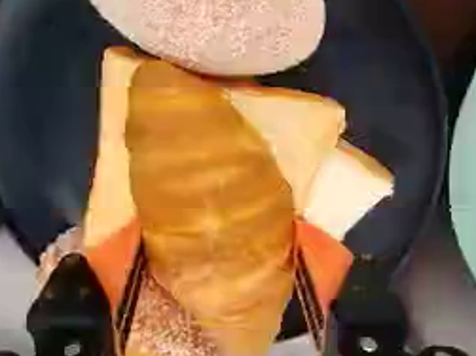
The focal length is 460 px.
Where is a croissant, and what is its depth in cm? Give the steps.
Location: (207, 184)
Endpoints: (142, 224), (291, 192)
Apparent size = √((291 − 142)² + (224 − 192)²) = 152 px
Physical size ≈ 6.0 cm
Depth = focal length × physical size ÷ apparent size = 460 × 6.0 ÷ 152 = 18.2 cm
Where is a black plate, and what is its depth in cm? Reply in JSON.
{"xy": [42, 38], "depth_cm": 23.9}
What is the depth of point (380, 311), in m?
0.133
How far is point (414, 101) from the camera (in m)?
0.212
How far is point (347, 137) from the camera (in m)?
0.230
